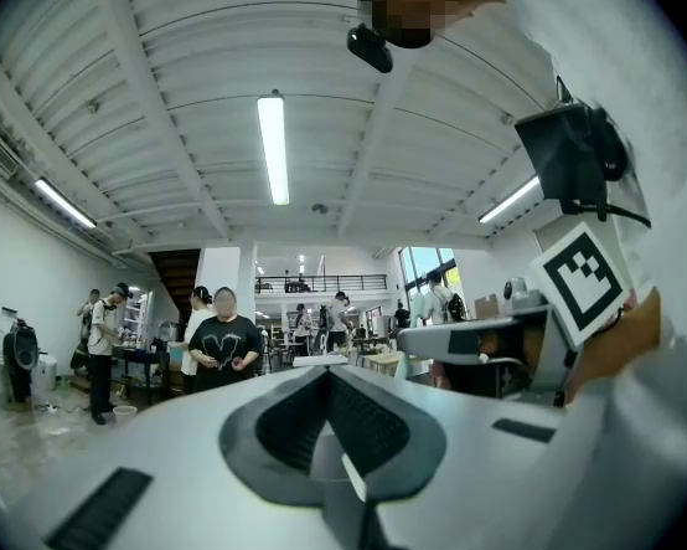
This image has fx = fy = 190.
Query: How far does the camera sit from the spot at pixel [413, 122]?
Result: ~1.25 m.
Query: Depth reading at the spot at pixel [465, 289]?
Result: ~3.27 m.
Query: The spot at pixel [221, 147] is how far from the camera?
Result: ~1.34 m.
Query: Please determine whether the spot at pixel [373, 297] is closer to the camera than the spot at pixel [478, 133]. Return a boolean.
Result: False
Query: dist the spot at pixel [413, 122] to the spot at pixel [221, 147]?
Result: ~1.72 m.
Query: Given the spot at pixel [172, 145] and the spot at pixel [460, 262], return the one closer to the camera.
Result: The spot at pixel [172, 145].
